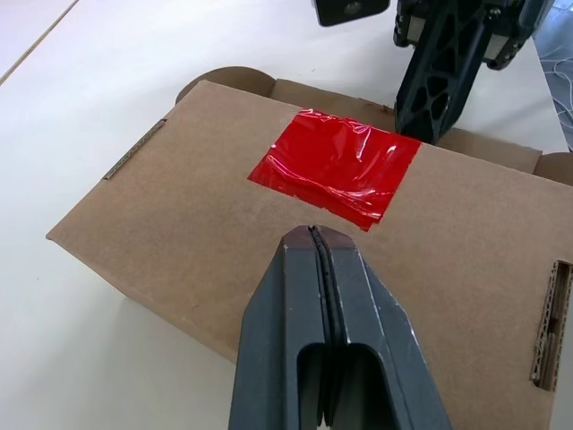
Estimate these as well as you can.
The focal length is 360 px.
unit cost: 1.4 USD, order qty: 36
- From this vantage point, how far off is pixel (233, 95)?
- 14.8 cm
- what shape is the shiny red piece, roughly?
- It's roughly a four-sided patch with uneven edges.
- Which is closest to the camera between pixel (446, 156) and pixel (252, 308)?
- pixel (252, 308)
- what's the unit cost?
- The unit cost is 1.4 USD.
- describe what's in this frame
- A dark gripper points at a brown cardboard box with a shiny red patch on top, sitting on a white surface, with another dark gripper or arm part at the top right.
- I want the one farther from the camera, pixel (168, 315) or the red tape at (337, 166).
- the red tape at (337, 166)
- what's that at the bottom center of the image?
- It's a dark gray gripper with its fingers closed together.
